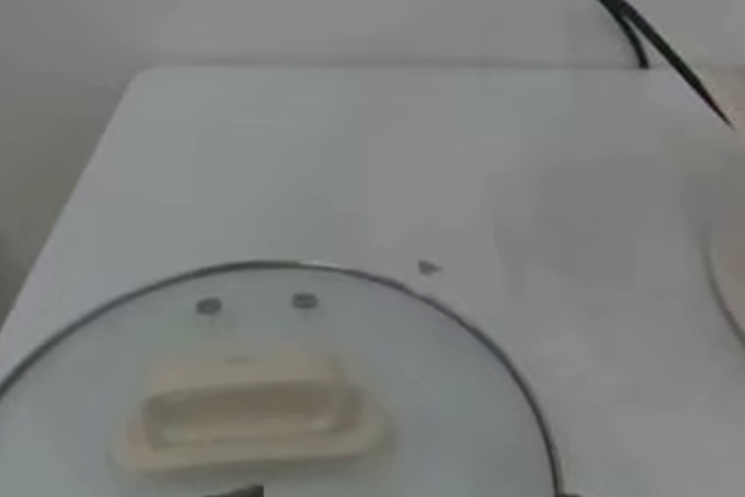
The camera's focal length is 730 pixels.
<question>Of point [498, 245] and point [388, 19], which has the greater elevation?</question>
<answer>point [388, 19]</answer>
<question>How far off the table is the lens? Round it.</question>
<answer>about 12 inches</answer>
